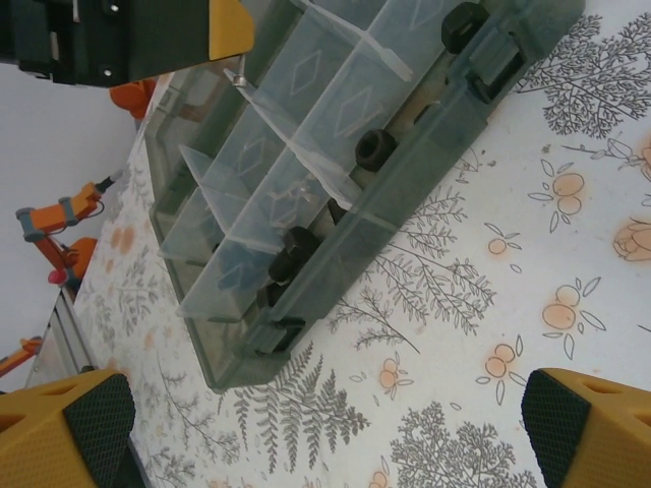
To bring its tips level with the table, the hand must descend five inches.
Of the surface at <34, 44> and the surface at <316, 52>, the surface at <34, 44> is higher.
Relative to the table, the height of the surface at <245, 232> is two inches.
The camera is eight inches above the table.
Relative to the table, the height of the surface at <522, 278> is zero inches.
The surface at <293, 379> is zero inches above the table.
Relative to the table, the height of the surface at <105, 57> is six inches.
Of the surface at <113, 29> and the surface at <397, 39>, the surface at <113, 29> is higher.
